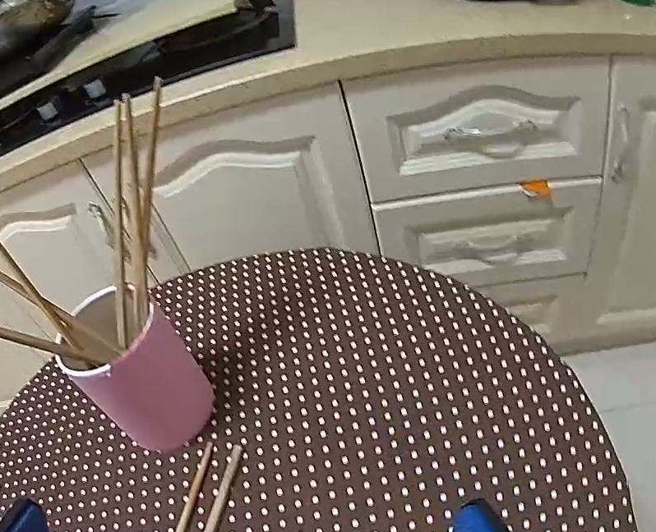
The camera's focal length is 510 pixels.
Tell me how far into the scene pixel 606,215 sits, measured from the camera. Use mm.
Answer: 798 millimeters
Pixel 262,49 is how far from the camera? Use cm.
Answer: 68.6 centimeters
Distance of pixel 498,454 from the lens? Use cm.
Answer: 30.2 centimeters
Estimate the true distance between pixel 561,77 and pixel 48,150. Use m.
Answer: 0.745 meters
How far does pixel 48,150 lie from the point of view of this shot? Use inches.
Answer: 26.2 inches
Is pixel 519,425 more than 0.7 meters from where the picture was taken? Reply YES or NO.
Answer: NO
